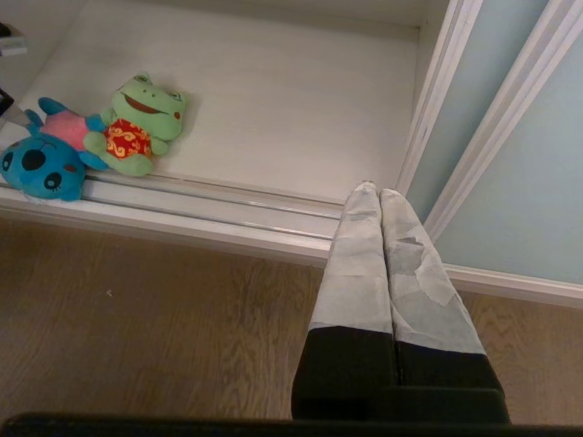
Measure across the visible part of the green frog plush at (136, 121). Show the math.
Real size ≈ 18.4 cm
Edge pixels: (104, 169), (160, 88)
Size in the image = √((160 - 104)² + (169 - 88)²) = 98 px
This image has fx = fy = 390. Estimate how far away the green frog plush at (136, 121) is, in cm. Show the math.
Depth = focal length × real size / size in the image = 390 × 18.4 / 98 = 73.2 cm
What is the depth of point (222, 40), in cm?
89.1
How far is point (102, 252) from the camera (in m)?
0.766
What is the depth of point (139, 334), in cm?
70.8
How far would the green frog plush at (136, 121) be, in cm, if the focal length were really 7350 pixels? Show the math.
Depth = focal length × real size / size in the image = 7350 × 18.4 / 98 = 1380.0 cm
